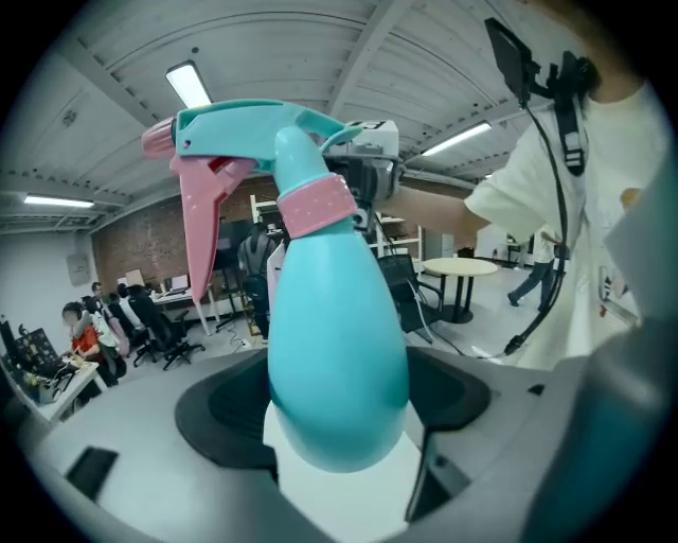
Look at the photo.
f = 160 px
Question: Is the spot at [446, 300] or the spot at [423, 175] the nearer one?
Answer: The spot at [446, 300].

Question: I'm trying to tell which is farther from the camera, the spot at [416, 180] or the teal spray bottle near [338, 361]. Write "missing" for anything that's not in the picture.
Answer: The spot at [416, 180].

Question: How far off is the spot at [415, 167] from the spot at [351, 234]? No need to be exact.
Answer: Approximately 460 centimetres.

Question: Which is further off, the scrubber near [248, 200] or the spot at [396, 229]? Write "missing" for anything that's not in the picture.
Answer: missing

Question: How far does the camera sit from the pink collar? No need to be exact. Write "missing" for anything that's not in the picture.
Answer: Approximately 6 centimetres.

